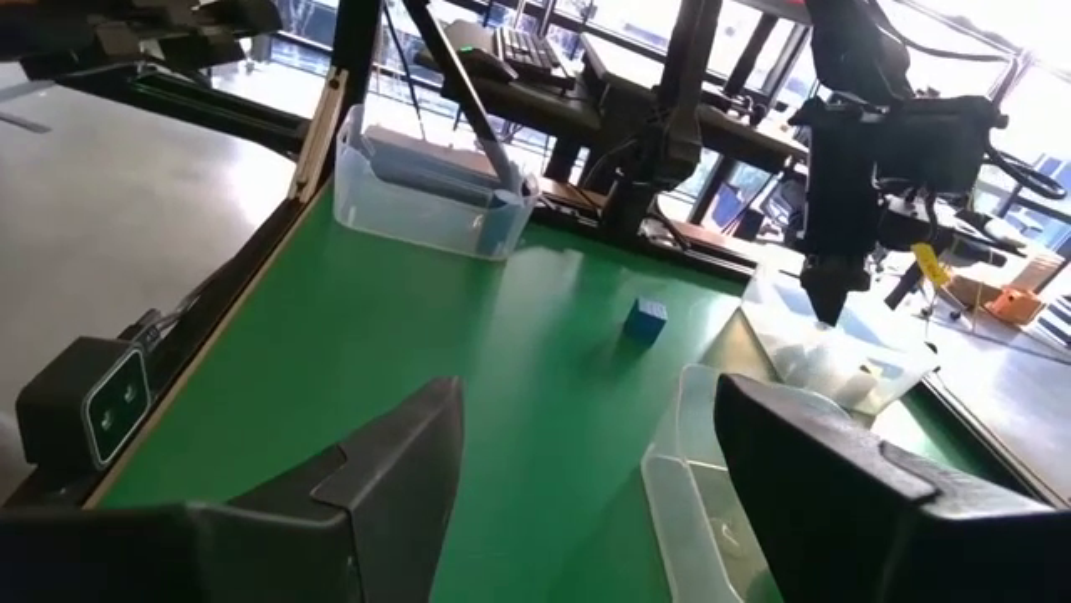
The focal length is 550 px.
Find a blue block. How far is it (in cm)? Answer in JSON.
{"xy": [645, 324], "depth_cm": 52.4}
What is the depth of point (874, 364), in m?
0.53
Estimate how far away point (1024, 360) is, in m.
3.59
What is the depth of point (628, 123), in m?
1.02
